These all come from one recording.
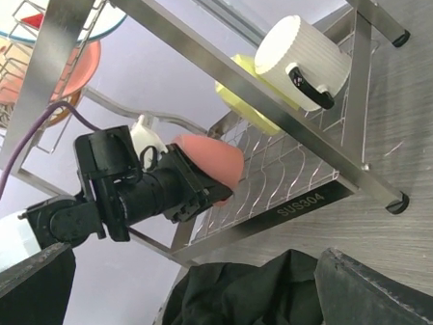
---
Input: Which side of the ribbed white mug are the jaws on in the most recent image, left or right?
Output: left
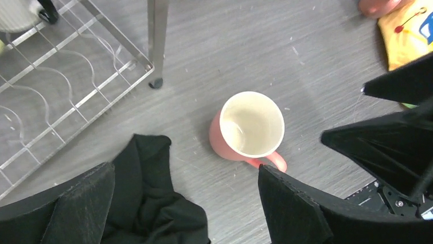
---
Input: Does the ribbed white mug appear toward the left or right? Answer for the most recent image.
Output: left
